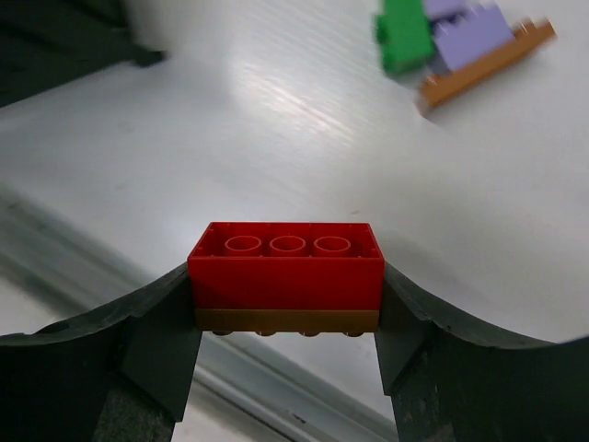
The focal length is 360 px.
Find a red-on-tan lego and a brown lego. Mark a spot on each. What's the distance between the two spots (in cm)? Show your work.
Red-on-tan lego: at (264, 278), depth ~ 11.7 cm
Brown lego: at (311, 322), depth ~ 12.3 cm
Offset in the image plane ~ 2.2 cm
Depth offset = 12.3 - 11.7 = 0.6 cm
Distance = sqrt(offset in the image plane**2 + depth offset**2) = sqrt(2.2**2 + 0.6**2) = 2.3 cm
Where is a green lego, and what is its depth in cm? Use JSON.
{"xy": [401, 28], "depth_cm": 17.9}
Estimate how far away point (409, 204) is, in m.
0.221
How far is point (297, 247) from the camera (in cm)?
12.8
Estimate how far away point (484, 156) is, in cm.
20.9
